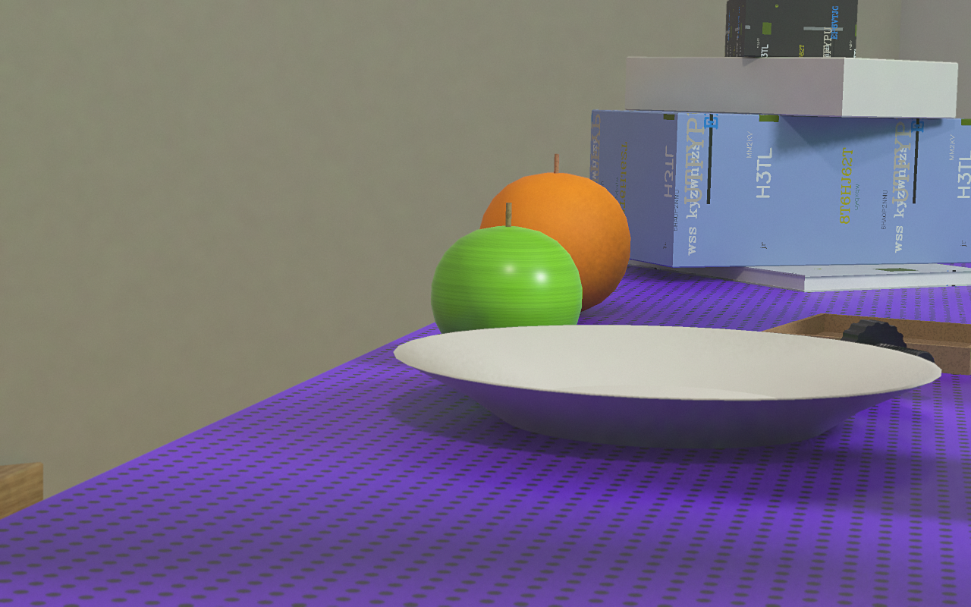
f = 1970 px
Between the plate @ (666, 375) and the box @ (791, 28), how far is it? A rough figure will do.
approximately 53 centimetres

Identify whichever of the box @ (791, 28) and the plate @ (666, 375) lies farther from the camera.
the box

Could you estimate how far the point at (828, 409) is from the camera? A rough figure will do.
approximately 64 centimetres

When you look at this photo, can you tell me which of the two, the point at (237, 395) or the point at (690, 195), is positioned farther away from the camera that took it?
the point at (237, 395)

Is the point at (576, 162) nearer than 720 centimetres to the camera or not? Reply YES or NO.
YES

